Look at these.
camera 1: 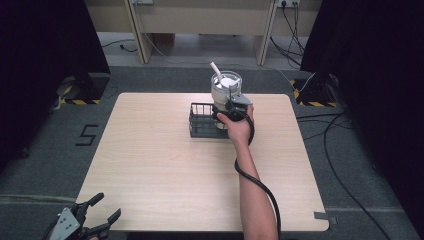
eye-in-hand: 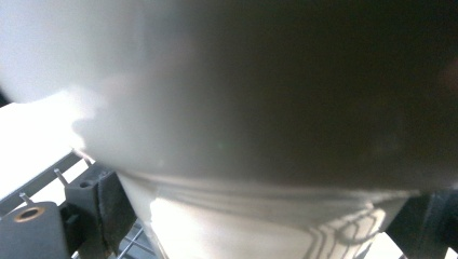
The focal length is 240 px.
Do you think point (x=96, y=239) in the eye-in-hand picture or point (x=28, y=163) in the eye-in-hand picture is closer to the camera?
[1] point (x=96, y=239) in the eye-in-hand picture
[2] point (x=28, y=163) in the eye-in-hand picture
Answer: 1
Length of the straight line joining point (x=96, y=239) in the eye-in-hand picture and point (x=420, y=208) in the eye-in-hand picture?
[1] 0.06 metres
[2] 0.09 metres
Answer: 2
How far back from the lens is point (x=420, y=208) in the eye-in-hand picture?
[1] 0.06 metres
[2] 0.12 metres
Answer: 1
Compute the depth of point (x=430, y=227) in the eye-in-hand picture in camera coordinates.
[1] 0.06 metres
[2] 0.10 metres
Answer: 1
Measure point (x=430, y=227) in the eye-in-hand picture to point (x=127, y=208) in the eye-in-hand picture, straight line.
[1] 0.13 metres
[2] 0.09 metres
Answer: 2
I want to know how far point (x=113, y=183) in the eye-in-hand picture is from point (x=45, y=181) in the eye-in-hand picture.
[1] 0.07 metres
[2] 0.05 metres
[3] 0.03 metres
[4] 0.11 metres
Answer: 4
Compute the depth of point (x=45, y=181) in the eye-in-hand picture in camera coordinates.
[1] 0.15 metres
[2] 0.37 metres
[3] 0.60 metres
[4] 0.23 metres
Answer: 1
